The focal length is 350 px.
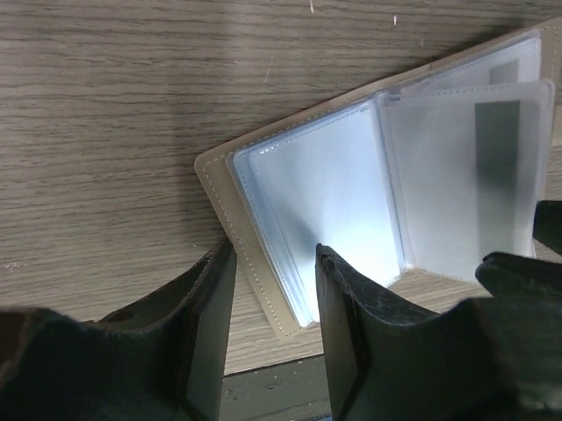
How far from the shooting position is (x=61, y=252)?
0.427 ft

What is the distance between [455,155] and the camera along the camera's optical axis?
13.0cm

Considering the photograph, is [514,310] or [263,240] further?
[263,240]

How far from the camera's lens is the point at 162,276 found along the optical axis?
14.7cm

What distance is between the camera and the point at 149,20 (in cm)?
10.8

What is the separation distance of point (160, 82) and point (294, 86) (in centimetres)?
4.8

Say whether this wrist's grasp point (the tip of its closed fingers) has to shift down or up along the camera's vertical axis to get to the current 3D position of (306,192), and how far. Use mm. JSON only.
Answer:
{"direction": "up", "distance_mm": 27}

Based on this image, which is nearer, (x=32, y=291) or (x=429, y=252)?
(x=32, y=291)

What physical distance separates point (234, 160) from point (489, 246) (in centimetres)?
10.7

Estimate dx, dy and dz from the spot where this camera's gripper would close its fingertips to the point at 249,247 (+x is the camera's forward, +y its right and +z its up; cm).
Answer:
(0.0, -1.1, 0.3)

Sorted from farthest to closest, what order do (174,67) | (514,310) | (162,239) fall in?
(162,239) > (174,67) > (514,310)

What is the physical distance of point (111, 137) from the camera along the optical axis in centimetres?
11.9

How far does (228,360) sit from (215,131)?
0.392 feet

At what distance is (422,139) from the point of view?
0.138m

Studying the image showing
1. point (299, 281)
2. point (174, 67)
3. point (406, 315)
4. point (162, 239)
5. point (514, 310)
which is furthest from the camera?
point (299, 281)

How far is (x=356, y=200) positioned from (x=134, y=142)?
0.303 feet

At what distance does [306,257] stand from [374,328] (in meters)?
0.097

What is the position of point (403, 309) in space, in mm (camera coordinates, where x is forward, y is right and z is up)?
(78, 28, -22)

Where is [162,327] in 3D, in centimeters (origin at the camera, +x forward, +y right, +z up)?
(6.0, -2.1, -2.0)

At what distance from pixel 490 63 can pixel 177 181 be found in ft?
0.450

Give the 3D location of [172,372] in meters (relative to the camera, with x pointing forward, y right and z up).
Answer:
(0.062, -0.020, -0.029)

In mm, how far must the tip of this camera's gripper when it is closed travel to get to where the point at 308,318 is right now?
47

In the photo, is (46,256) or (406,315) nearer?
(406,315)

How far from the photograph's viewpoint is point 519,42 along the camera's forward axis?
144 mm

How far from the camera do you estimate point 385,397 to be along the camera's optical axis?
61mm

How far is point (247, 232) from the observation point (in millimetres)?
146

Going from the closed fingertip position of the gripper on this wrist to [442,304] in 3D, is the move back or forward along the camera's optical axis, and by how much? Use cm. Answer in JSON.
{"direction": "forward", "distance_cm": 6.5}
